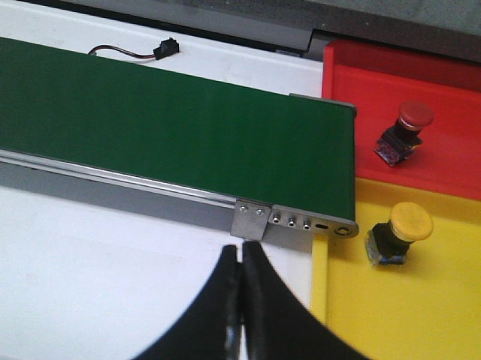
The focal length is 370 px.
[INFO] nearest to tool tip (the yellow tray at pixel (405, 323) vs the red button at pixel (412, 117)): the yellow tray
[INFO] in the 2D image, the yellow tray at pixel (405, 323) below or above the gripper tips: below
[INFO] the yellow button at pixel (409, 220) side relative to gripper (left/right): right
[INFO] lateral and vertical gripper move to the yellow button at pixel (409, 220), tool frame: right by 14.8cm and down by 8.7cm
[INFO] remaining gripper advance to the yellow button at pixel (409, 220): 19.8cm
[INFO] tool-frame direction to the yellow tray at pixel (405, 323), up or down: down
